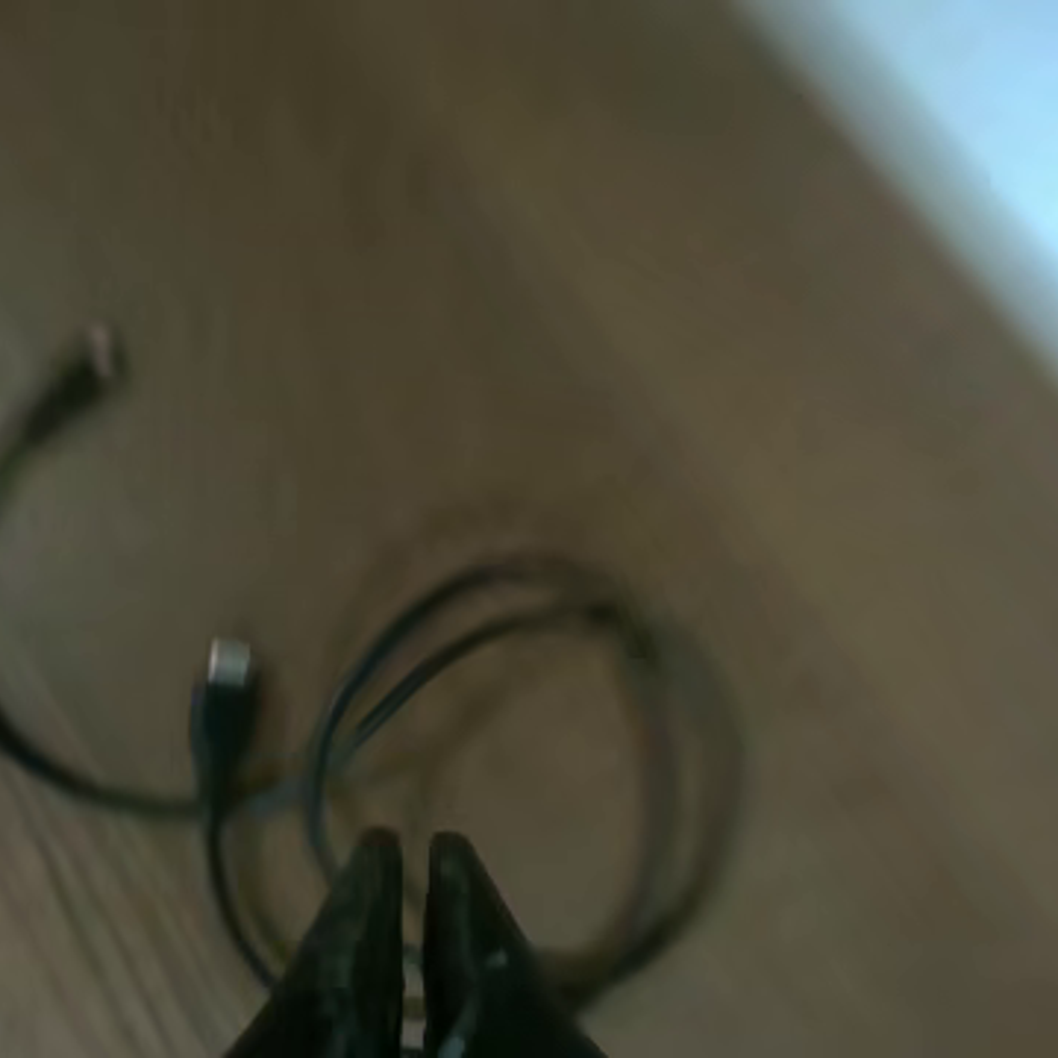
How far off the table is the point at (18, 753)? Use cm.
About 0.0 centimeters.

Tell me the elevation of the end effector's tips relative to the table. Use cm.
About 24.1 centimeters.

